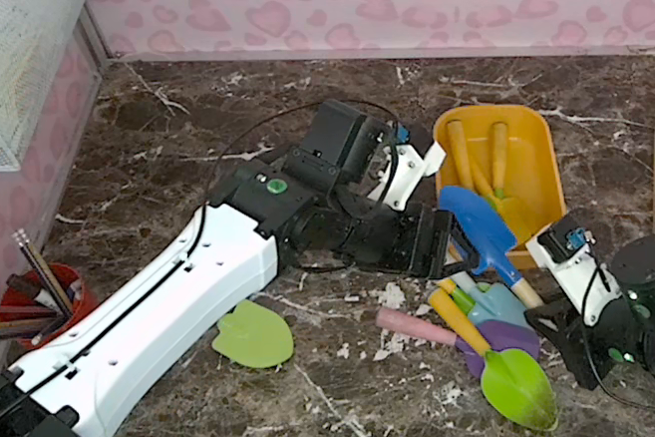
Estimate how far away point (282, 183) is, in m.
0.580
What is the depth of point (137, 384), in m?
0.465
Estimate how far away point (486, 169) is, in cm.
106.5
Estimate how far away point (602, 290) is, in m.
0.690
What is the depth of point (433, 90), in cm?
119.1
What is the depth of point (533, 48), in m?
1.261
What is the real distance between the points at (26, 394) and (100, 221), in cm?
64.7
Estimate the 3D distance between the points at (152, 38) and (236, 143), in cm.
27.8
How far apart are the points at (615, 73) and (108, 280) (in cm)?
81.7
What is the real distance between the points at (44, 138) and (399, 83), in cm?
54.8
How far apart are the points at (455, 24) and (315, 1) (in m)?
0.232
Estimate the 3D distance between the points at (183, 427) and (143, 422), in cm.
4.8
